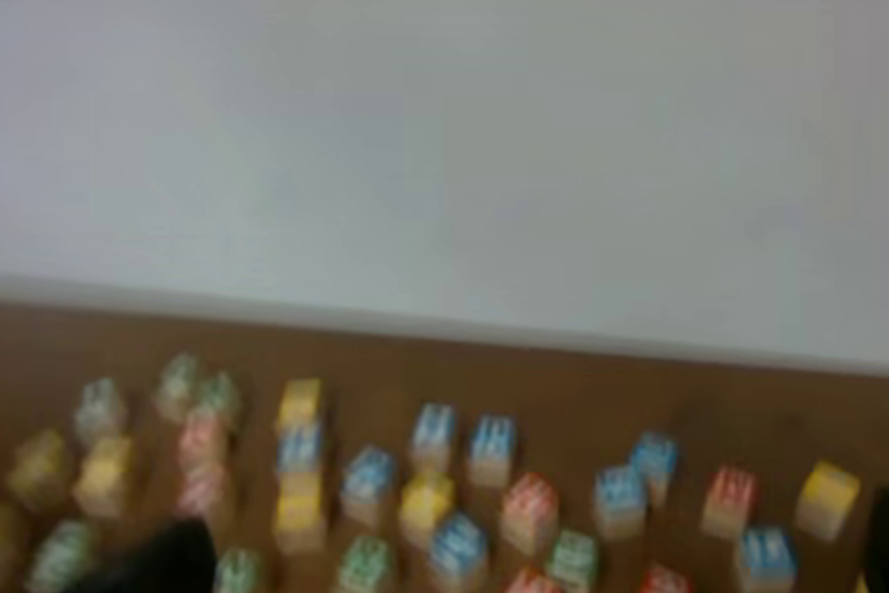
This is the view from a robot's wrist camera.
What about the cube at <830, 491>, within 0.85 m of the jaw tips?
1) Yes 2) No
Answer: 1) Yes
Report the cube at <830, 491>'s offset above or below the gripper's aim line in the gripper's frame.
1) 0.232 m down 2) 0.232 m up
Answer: 1) 0.232 m down
